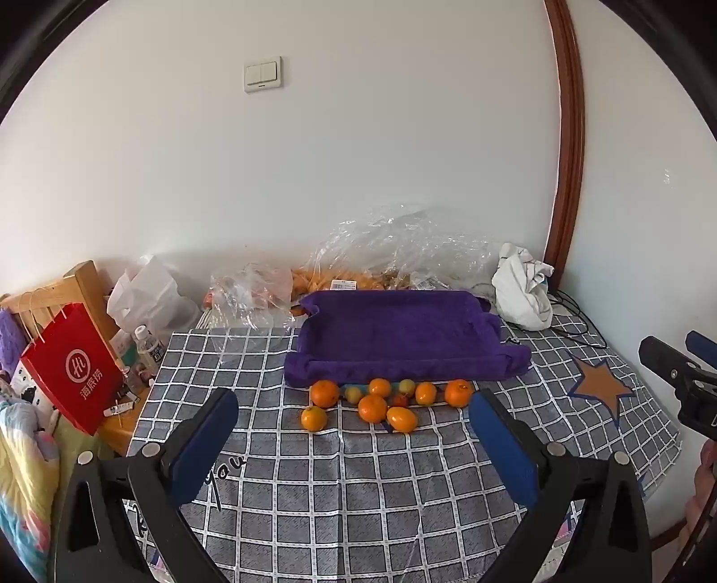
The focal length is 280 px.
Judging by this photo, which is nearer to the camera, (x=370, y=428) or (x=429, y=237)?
(x=370, y=428)

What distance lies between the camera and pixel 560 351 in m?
0.436

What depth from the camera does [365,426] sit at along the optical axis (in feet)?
1.132

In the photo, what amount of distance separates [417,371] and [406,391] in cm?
4.0

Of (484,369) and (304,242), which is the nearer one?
(484,369)

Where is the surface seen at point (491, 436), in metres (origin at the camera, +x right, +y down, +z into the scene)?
(0.051, 0.046, 0.086)

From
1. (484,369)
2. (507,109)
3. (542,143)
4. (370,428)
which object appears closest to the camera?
(370,428)

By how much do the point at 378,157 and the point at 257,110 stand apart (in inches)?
11.83

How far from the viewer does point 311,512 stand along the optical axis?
244 millimetres

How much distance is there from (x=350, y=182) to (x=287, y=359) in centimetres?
42.0

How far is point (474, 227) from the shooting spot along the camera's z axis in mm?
654

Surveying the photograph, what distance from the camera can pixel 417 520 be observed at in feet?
0.762

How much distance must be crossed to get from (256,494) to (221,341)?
11.77 inches

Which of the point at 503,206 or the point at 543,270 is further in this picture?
the point at 503,206

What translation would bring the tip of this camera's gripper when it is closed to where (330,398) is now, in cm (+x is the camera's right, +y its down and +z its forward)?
(-3.2, 8.3, 23.3)

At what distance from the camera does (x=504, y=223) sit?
647 mm

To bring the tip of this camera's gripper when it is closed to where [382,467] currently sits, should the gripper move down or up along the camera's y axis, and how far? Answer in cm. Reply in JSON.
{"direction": "down", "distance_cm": 15.3}

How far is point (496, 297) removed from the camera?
1.830ft

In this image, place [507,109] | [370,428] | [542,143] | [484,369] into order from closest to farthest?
1. [370,428]
2. [484,369]
3. [507,109]
4. [542,143]

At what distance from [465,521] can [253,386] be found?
35.3cm

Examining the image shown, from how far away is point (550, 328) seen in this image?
504 mm

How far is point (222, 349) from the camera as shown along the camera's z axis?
46.2cm

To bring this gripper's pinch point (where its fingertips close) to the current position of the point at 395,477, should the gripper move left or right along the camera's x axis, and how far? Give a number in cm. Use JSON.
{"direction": "right", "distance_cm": 4.9}

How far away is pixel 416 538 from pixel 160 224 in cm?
84.3

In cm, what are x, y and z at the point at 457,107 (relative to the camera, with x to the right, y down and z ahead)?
(24.2, -47.9, 48.2)

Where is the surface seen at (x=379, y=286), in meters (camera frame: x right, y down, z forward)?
(0.057, -0.055, 0.607)

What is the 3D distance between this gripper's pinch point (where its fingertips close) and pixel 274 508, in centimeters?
23.7
